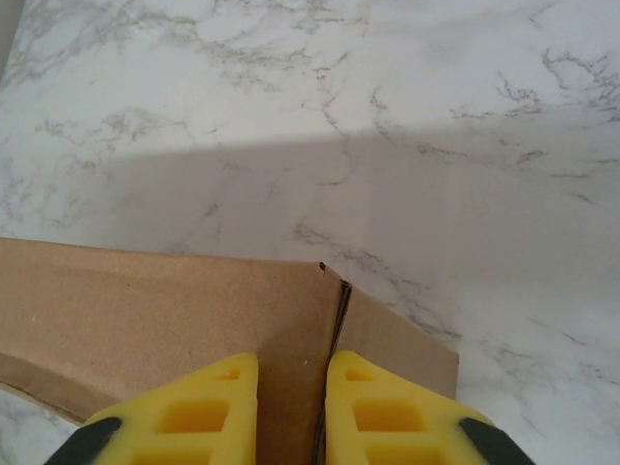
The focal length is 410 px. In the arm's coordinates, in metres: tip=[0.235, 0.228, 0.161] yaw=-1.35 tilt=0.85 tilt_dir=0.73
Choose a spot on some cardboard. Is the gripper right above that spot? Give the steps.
Cardboard: at (82, 328)
Going straight down, the gripper lands at: (292, 377)
Error right in the picture ≈ -0.073 m
Error up in the picture ≈ 0.011 m
Picture right, in the arm's axes = (cos(yaw), sin(yaw)) = (cos(-1.35), sin(-1.35)) = (0.219, -0.976)
Picture up, in the arm's axes = (-sin(yaw), cos(yaw)) = (0.976, 0.219)
Move = error right × picture right + error up × picture up = -0.073 × (0.219, -0.976) + 0.011 × (0.976, 0.219) = (-0.005, 0.074) m
Goal = tip + move = (0.235, 0.228) + (-0.005, 0.074) = (0.230, 0.302) m
Distance to move = √((-0.005)² + 0.074²) = 0.074 m
Lined up (within 0.02 m)? 0.074 ≥ 0.02, so no
